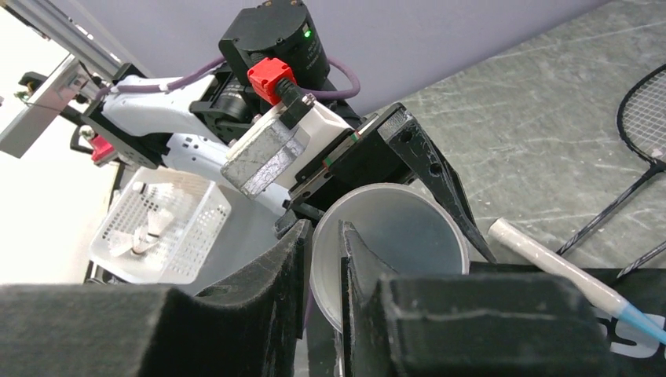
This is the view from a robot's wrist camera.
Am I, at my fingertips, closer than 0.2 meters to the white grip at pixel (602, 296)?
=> no
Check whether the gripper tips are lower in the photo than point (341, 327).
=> no
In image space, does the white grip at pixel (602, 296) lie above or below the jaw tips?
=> below
